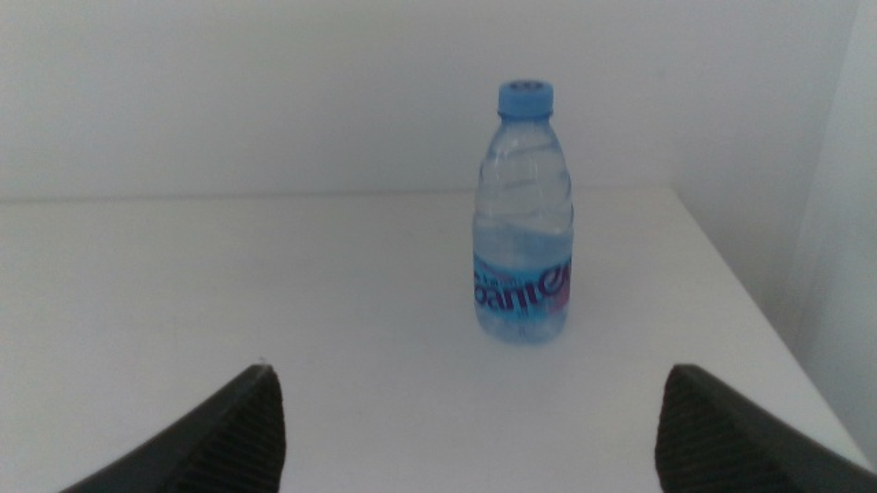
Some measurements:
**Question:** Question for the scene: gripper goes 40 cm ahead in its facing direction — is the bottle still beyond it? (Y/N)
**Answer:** N

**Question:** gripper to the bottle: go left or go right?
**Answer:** right

